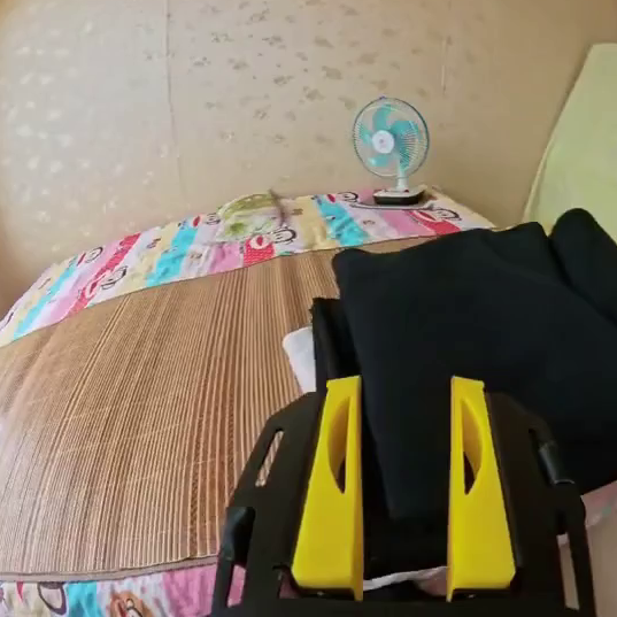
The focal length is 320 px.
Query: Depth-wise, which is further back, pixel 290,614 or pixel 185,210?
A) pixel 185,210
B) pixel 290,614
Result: A
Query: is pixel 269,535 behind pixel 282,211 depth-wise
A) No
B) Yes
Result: A
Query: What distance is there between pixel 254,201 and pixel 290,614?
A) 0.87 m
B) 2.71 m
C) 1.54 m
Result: C
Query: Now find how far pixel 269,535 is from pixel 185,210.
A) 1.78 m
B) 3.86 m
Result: A
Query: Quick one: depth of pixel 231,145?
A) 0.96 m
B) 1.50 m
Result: B
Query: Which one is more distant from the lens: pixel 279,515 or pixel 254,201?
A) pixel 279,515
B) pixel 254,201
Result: B
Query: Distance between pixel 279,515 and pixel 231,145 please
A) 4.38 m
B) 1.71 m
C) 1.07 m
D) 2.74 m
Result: B
